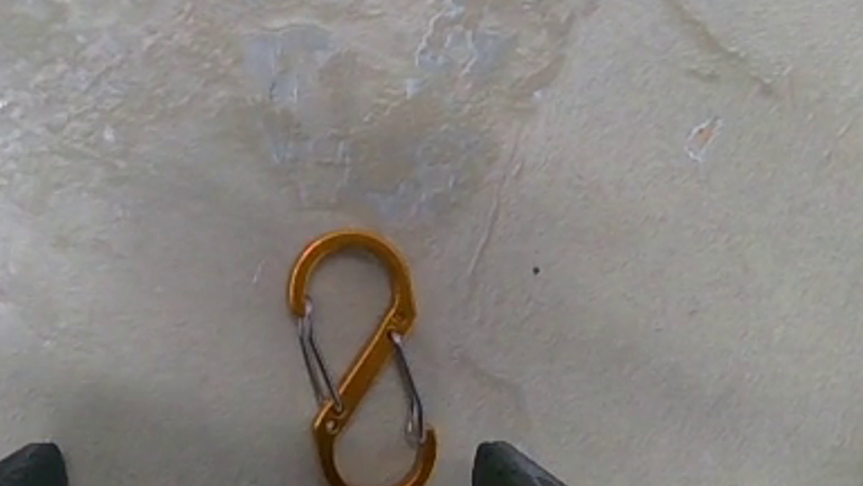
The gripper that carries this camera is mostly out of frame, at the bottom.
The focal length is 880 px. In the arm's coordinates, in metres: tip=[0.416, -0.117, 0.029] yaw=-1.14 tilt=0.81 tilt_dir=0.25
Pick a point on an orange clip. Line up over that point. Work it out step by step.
Orange clip: at (340, 399)
Spot straight below the gripper: (257, 450)
Error right in the picture ≈ 0.014 m
Error up in the picture ≈ 0.010 m
Picture right, in the arm's axes = (cos(yaw), sin(yaw)) = (cos(-1.14), sin(-1.14)) = (0.418, -0.909)
Picture up, in the arm's axes = (-sin(yaw), cos(yaw)) = (0.909, 0.418)
Move = error right * picture right + error up * picture up = 0.014 * (0.418, -0.909) + 0.010 * (0.909, 0.418) = (0.015, -0.009) m
New position = tip + move = (0.416, -0.117) + (0.015, -0.009) = (0.431, -0.126) m
Length of the move = sqrt(0.015^2 + (-0.009)^2) = 0.017 m
Lined up before moving (within 0.02 m)? 0.017 < 0.02, so yes
